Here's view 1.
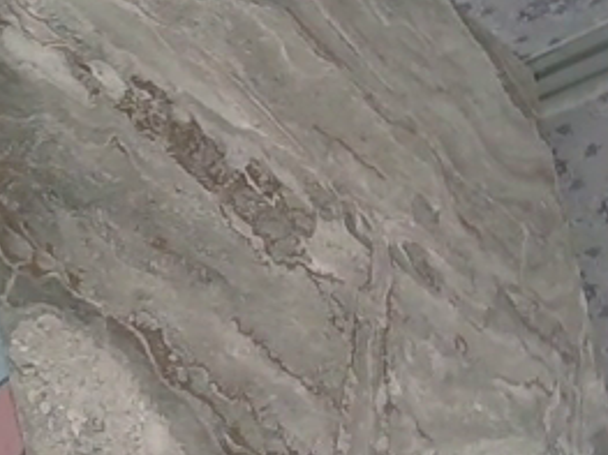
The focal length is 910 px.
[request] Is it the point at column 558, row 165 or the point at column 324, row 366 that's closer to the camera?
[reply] point at column 324, row 366
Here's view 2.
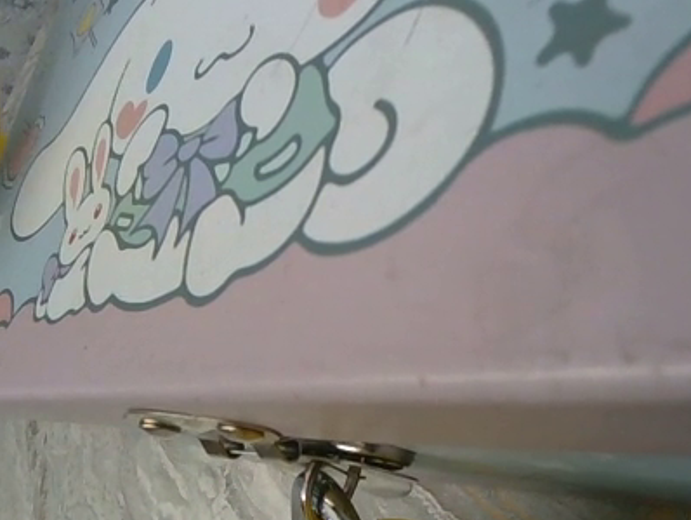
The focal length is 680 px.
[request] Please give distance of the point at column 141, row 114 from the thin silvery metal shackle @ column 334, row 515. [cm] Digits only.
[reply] 5.9
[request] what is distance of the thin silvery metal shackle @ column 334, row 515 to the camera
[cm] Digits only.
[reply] 8.7
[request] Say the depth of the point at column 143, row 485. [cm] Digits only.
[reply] 20.2
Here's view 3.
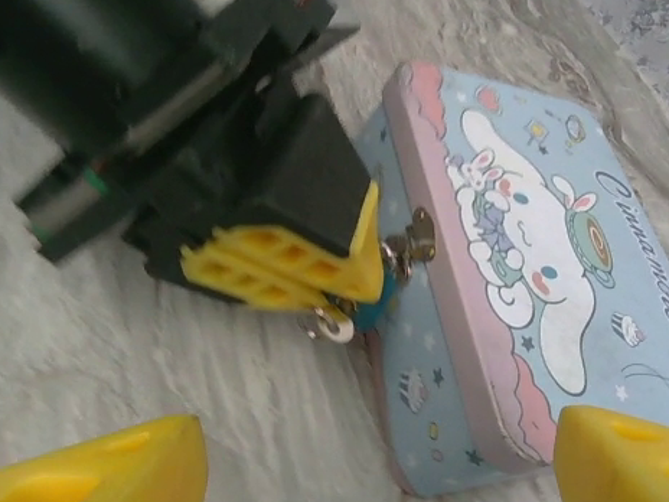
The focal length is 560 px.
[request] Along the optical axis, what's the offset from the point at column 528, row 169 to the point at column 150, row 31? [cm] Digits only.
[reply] -10.6
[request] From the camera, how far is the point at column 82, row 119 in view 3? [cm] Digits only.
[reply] 14.1
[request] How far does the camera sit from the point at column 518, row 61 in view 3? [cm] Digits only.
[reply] 44.6
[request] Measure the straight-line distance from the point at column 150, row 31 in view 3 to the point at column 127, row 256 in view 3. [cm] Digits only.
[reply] 11.6
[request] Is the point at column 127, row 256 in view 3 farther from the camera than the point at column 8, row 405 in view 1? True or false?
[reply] True
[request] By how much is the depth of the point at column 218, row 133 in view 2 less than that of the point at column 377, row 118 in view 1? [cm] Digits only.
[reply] 44.9
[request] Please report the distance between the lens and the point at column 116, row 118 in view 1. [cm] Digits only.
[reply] 34.0
